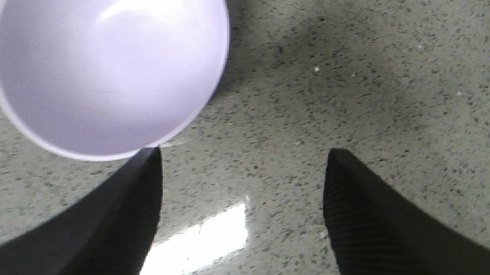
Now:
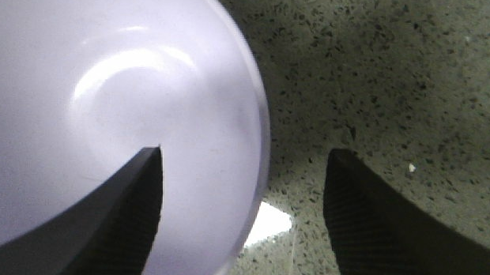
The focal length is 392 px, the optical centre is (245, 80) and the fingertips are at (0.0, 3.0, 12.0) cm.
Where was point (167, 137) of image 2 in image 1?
[157, 52]
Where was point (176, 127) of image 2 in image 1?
[164, 46]
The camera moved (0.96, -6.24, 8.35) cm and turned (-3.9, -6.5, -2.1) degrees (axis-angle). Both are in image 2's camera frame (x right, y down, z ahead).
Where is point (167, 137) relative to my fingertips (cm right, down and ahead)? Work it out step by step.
Same point in image 1: (157, 52)
Lens distortion: small
Corrected for the turn = (157, 52) rotated by (3.9, 6.5, 2.1) degrees = (204, 23)
Parallax in y = 23 - 137 = -114 px
Pixels from centre = 23 - 80 = -57 px
Depth = (focal length * move down - pixels from centre * move ahead) / parallax = (392 * (-6.24) - (-57) * 8.35) / (-114) = (-2446.08 - (-475.95)) / (-114) = -1970.13 / (-114) = 17.3 cm
Right of the camera = (x - centre x) * depth / focal length = (167 - 245) * 17.3 / 392 = -3.4 cm
Down from the camera = (y - centre y) * depth / focal length = (137 - 80) * 17.3 / 392 = 2.5 cm
From the fingertips = (right, down, depth) - fingertips = (-3.4, 2.5, 17.3) - (0.0, 3.0, 12.0) = (-3.4, -0.5, 5.3) cm
Between the fingers? no
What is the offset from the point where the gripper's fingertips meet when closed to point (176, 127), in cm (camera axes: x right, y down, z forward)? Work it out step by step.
Same point in image 1: (164, 46)
Lens distortion: small
Corrected for the turn = (164, 46) rotated by (3.9, 6.5, 2.1) degrees = (211, 18)
Parallax in y = 18 - 127 = -109 px
Pixels from centre = 18 - 80 = -62 px
Depth = (focal length * move down - pixels from centre * move ahead) / parallax = (392 * (-6.24) - (-62) * 8.35) / (-109) = (-2446.08 - (-517.7)) / (-109) = -1928.38 / (-109) = 17.7 cm
Right of the camera = (x - centre x) * depth / focal length = (176 - 245) * 17.7 / 392 = -3.1 cm
Down from the camera = (y - centre y) * depth / focal length = (127 - 80) * 17.7 / 392 = 2.1 cm
From the fingertips = (right, down, depth) - fingertips = (-3.1, 2.1, 17.7) - (0.0, 3.0, 12.0) = (-3.1, -0.9, 5.7) cm
Between the fingers? no
